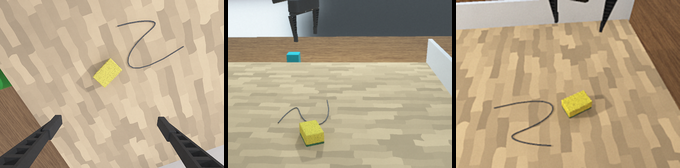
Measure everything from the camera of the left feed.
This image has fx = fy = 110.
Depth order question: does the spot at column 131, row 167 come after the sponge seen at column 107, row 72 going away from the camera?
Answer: Yes
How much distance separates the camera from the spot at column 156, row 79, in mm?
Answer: 435
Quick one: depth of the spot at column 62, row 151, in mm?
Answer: 510
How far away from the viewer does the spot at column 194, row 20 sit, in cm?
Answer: 38.5
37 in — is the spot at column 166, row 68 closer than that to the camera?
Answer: Yes
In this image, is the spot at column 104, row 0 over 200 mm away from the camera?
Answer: Yes
